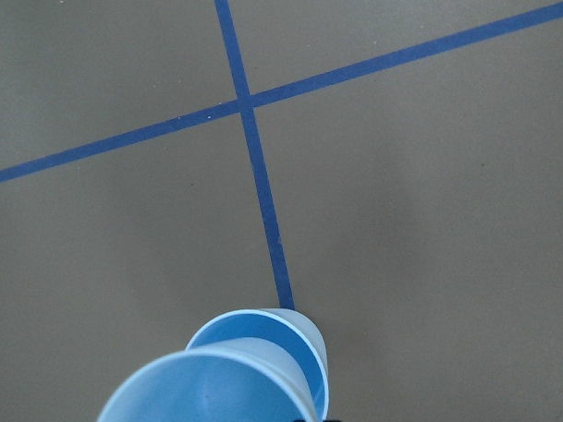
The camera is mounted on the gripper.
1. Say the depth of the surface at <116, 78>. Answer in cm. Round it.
Estimated at 33 cm.
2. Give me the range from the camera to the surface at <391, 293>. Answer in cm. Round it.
It's 28 cm away.
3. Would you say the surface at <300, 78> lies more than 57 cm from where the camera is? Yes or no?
No
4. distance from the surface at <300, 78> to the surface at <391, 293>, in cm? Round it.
I get 16 cm.
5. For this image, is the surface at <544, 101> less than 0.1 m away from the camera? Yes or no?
No
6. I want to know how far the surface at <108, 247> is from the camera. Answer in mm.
Looks like 321 mm.
